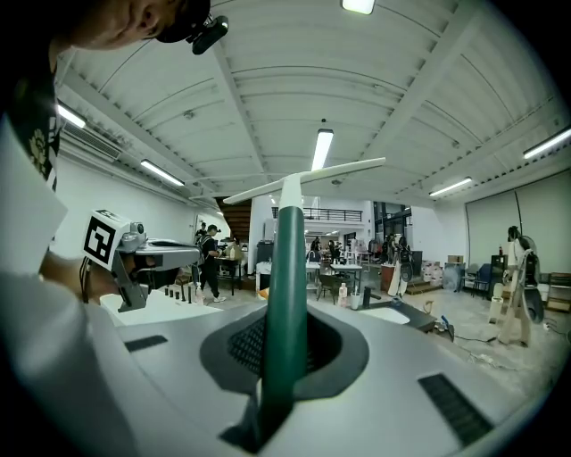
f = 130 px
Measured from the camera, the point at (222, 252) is 344.2 cm away.
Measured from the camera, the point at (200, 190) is 377.1 cm away.
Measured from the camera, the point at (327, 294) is 323.4 cm away.
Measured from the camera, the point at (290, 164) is 265.4 cm away.
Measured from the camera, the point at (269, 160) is 250.7 cm away.
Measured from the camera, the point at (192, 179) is 262.8 cm away.
